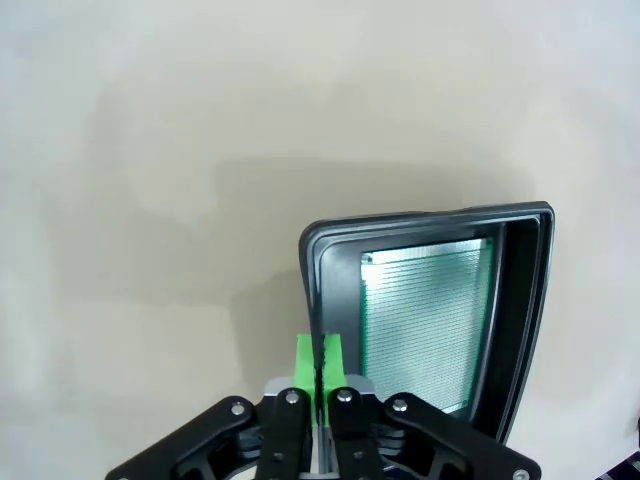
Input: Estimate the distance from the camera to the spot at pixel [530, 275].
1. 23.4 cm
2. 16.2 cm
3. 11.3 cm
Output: 2.
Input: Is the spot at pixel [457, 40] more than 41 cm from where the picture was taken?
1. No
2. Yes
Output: 1.
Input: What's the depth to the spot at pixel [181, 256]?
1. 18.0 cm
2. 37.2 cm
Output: 1.
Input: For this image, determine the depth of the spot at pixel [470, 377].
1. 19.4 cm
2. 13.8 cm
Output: 1.
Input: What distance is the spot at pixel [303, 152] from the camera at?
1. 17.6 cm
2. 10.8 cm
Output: 1.
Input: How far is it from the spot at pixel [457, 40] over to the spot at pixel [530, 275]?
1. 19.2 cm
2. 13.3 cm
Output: 2.
